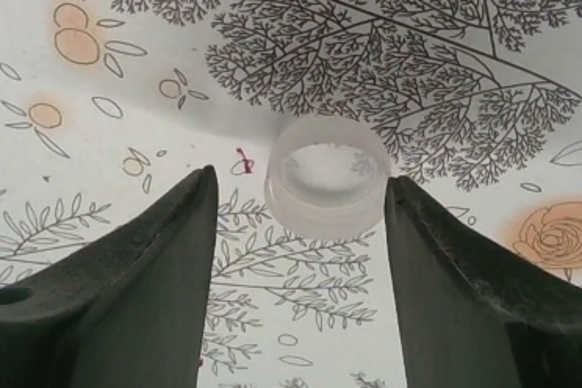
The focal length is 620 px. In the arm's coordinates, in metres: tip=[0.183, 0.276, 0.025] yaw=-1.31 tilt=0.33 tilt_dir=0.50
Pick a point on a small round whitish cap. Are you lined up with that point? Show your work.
Small round whitish cap: at (330, 165)
Spot straight below the gripper: (305, 157)
Error right in the picture: about 0.007 m
Error up in the picture: about -0.003 m
Picture right, in the arm's axes = (cos(yaw), sin(yaw)) = (cos(-1.31), sin(-1.31)) = (0.258, -0.966)
Picture up, in the arm's axes = (-sin(yaw), cos(yaw)) = (0.966, 0.258)
Move = error right * picture right + error up * picture up = 0.007 * (0.258, -0.966) + (-0.003) * (0.966, 0.258) = (-0.001, -0.008) m
Goal = tip + move = (0.183, 0.276) + (-0.001, -0.008) = (0.182, 0.268) m
Length of the move = sqrt((-0.001)^2 + (-0.008)^2) = 0.008 m
Lined up (within 0.02 m)? 0.008 < 0.02, so yes
